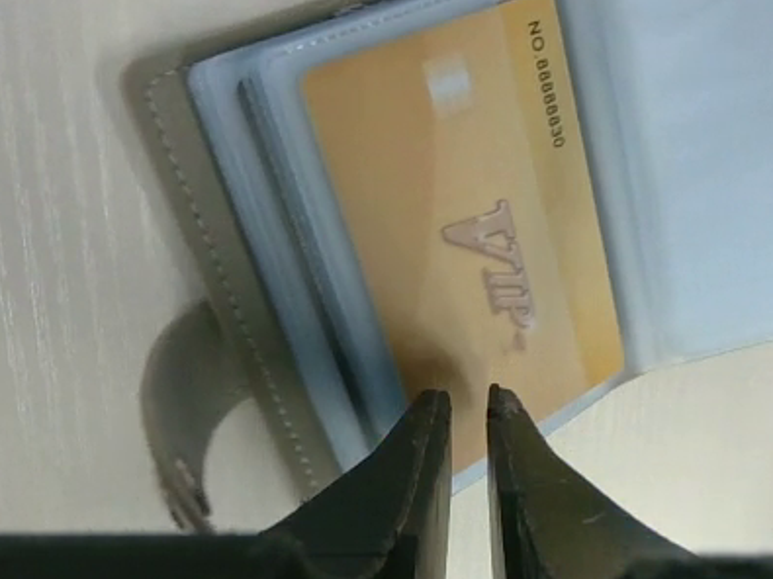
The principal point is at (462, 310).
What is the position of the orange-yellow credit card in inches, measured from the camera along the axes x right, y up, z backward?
(-0.1, 1.2, -5.6)
